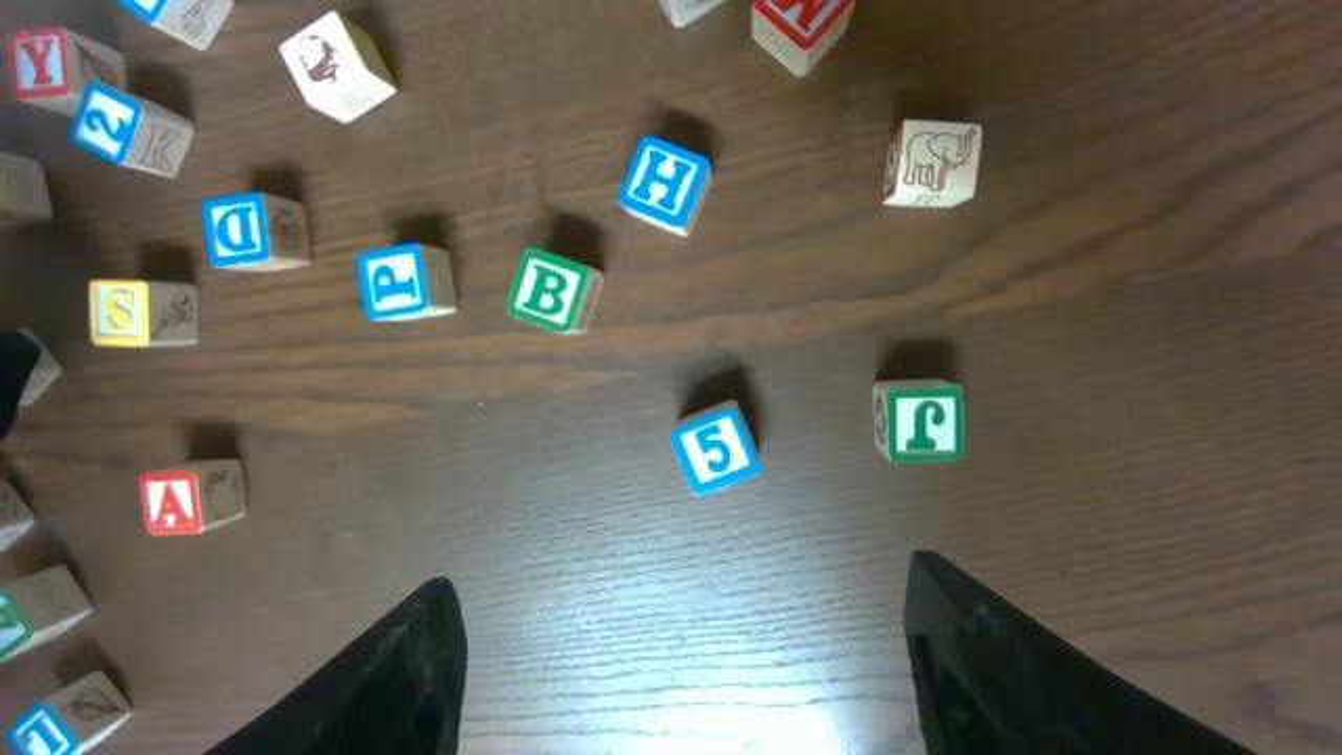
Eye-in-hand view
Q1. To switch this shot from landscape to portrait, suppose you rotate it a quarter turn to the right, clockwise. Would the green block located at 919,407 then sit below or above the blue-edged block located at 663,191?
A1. below

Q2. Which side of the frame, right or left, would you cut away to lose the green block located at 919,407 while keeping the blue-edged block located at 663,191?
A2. right

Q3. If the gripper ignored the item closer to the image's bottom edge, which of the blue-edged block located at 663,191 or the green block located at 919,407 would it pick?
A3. the blue-edged block

